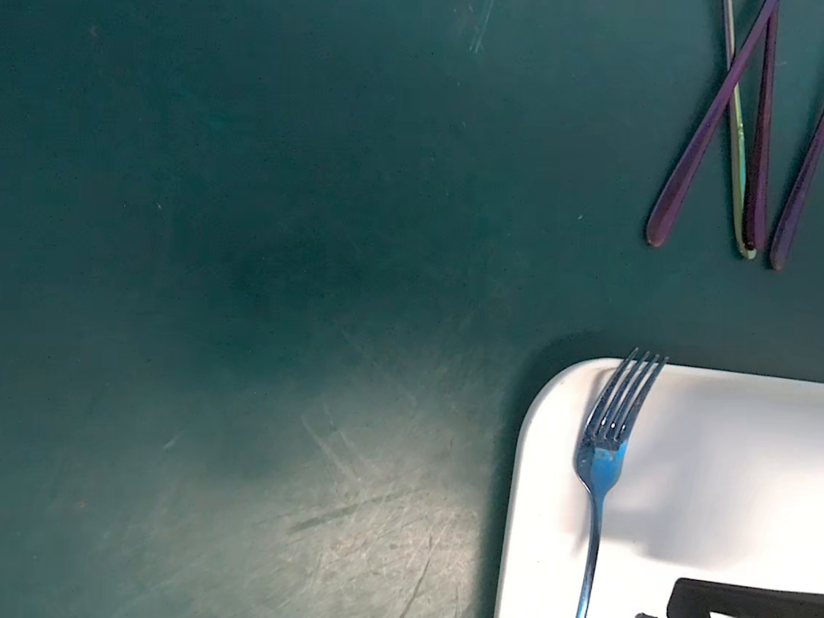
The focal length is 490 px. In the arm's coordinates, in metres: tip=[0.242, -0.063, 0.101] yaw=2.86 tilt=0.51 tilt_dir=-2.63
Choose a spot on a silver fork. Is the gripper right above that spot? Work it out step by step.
Silver fork: at (608, 426)
Going straight down, the gripper lands at: (394, 448)
Gap right in the picture ≈ 0.086 m
Gap up in the picture ≈ 0.000 m
Picture right, in the arm's axes = (cos(yaw), sin(yaw)) = (cos(2.86), sin(2.86)) = (-0.961, 0.278)
Picture up, in the arm's axes = (-sin(yaw), cos(yaw)) = (-0.278, -0.961)
Move = gap right × picture right + gap up × picture up = 0.086 × (-0.961, 0.278) + 0.000 × (-0.278, -0.961) = (-0.083, 0.024) m
Goal = tip + move = (0.242, -0.063) + (-0.083, 0.024) = (0.159, -0.039) m
Length of the move = √((-0.083)² + 0.024²) = 0.086 m
Lined up (within 0.02 m)? 0.086 ≥ 0.02, so no
